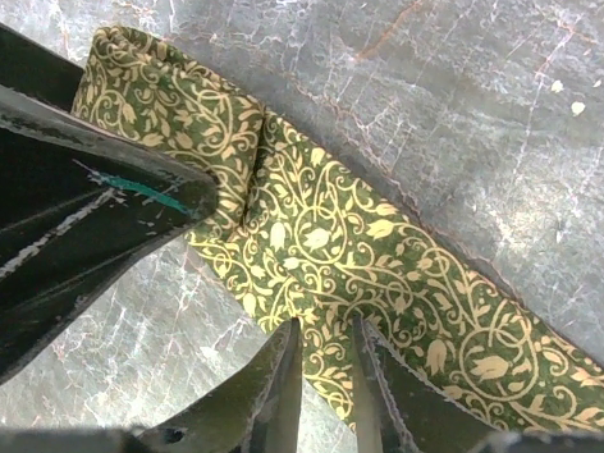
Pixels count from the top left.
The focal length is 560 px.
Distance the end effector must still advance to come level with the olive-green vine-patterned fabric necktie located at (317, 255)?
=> 0.019 meters
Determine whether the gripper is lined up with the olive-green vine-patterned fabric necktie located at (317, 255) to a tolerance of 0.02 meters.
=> Yes
